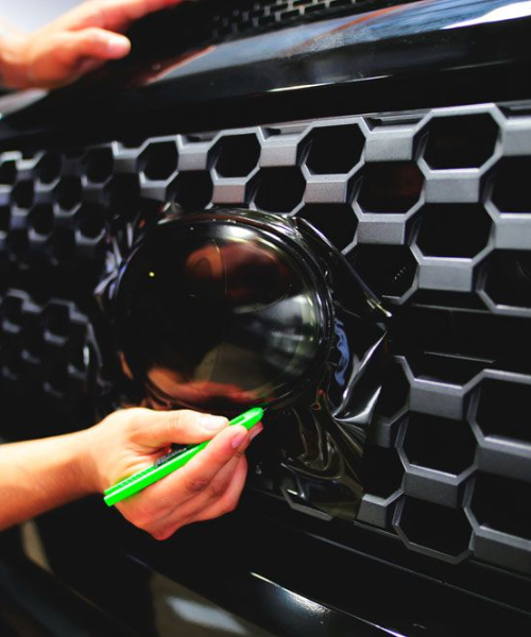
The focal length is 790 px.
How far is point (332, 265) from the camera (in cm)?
63.1
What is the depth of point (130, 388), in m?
0.762
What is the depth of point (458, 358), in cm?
60.4
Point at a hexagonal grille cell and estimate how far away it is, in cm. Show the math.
Location: (460, 141)
Endpoints: (424, 152), (497, 131)
Size in the image = √((497 - 424)² + (152 - 131)²) = 76 px
True size ≈ 5.8 cm
Depth = focal length × true size / size in the image = 790 × 5.8 / 76 = 60.3 cm
